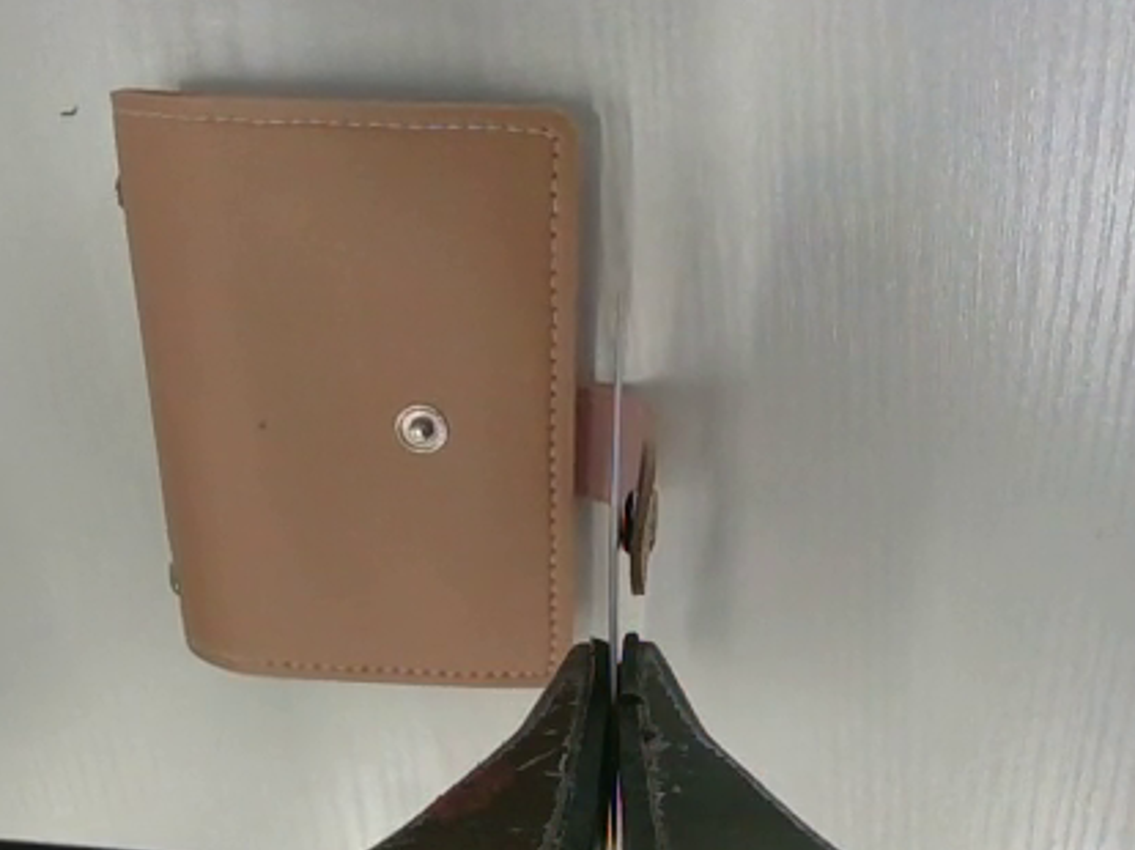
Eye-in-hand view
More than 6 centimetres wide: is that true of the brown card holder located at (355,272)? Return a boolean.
true

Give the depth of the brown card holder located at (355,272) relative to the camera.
It's about 0.172 metres away.

